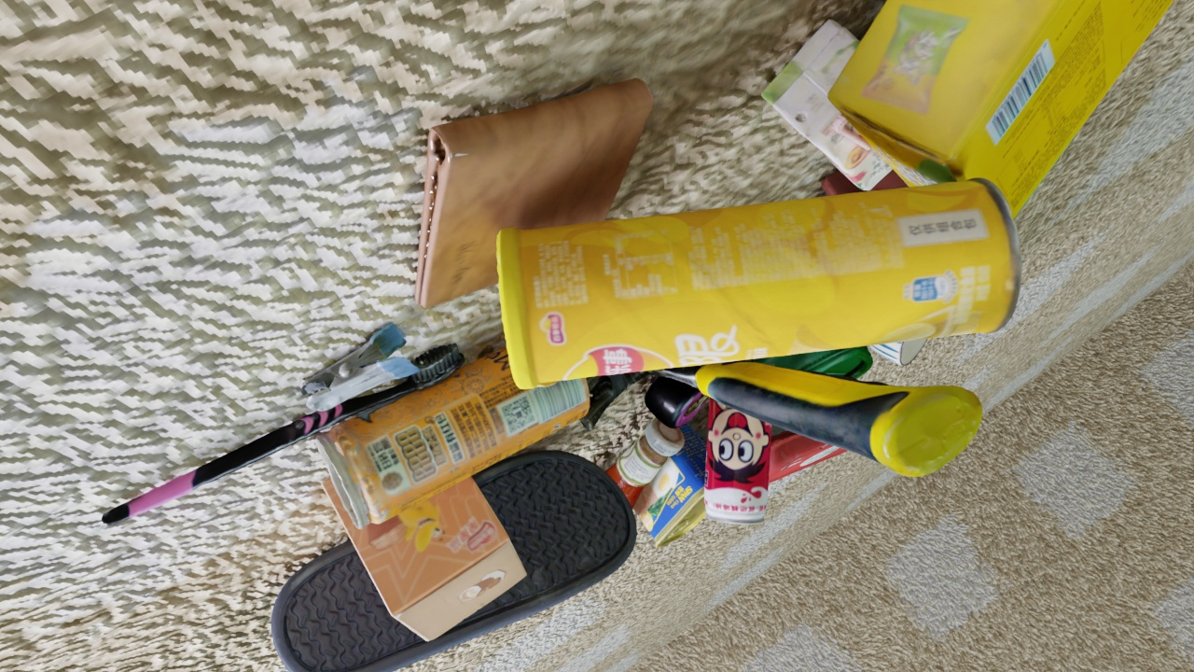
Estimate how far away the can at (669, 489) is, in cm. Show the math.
Edge pixels: (705, 443), (649, 535)
Actual size across the line of sight ≈ 10.0 cm
Size in the image = √((705 - 649)² + (535 - 443)²) = 108 px
Focal length ≈ 860 px
Depth = focal length × actual size / size in the image = 860 × 10.0 / 108 = 79.6 cm
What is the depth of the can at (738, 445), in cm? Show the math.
Edge pixels: (717, 392), (711, 519)
Actual size across the line of sight ≈ 10.7 cm
Size in the image = √((717 - 711)² + (519 - 392)²) = 127 px
Depth = focal length × actual size / size in the image = 860 × 10.7 / 127 = 72.5 cm
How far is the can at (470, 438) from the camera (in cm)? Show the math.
Edge pixels: (342, 504), (587, 381)
Actual size across the line of sight ≈ 15.4 cm
Size in the image = √((587 - 342)² + (504 - 381)²) = 274 px
Depth = focal length × actual size / size in the image = 860 × 15.4 / 274 = 48.3 cm
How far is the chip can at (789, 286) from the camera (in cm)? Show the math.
Edge pixels: (502, 309), (1020, 256)
Actual size across the line of sight ≈ 22.9 cm
Size in the image = √((1020 - 502)² + (309 - 256)²) = 521 px
Depth = focal length × actual size / size in the image = 860 × 22.9 / 521 = 37.8 cm
